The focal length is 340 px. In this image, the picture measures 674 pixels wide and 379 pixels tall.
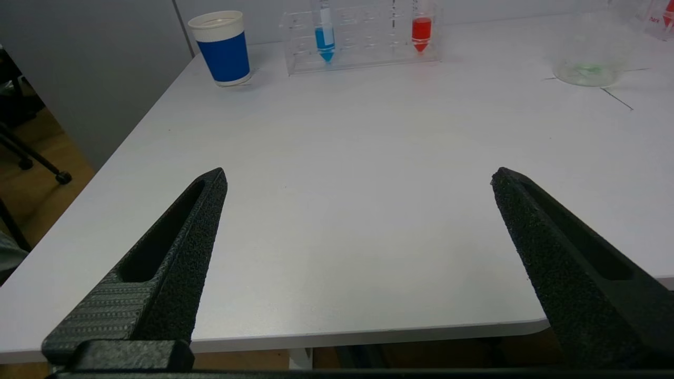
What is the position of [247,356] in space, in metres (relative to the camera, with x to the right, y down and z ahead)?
(-0.061, 0.121, 0.241)

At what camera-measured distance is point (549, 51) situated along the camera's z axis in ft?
1.70

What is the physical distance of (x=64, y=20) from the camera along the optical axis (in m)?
0.73

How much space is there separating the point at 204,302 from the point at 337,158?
0.19 m

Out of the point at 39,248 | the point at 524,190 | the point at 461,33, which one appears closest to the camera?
the point at 524,190

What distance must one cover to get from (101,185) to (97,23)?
0.57 metres

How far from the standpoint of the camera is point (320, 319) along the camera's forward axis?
23.0 centimetres

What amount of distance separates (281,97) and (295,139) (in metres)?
0.12

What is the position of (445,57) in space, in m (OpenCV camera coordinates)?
(0.179, -0.208, 0.541)

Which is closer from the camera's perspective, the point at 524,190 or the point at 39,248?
the point at 524,190

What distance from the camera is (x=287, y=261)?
268 mm

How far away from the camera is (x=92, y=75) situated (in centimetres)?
82.5

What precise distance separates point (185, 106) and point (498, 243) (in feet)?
1.50

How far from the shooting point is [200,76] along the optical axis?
589mm

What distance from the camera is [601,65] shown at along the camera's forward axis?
0.42 m

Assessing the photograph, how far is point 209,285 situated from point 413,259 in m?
0.16

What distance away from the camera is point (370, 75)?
0.52 meters

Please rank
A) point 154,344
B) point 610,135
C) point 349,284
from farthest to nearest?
point 610,135, point 349,284, point 154,344

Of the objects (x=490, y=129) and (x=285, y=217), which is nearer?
(x=285, y=217)

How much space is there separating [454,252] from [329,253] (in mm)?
96

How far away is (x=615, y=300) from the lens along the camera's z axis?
0.220 feet

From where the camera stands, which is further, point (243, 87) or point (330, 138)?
point (243, 87)

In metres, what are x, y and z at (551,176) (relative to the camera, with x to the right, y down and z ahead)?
(0.199, -0.010, 0.308)
